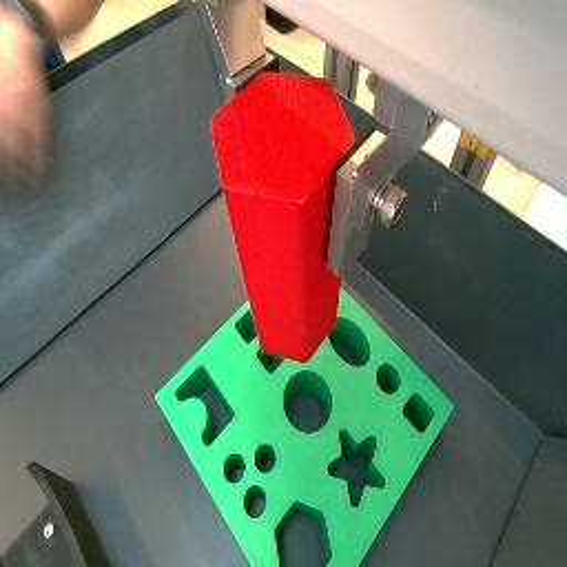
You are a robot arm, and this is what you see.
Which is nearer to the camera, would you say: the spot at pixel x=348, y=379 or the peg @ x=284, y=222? I'd say the peg @ x=284, y=222.
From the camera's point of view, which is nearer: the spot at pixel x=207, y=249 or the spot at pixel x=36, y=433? the spot at pixel x=36, y=433
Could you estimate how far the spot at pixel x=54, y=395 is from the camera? About 42.7 cm from the camera.
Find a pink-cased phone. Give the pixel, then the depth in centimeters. I can't tell, because I don't see any pink-cased phone.
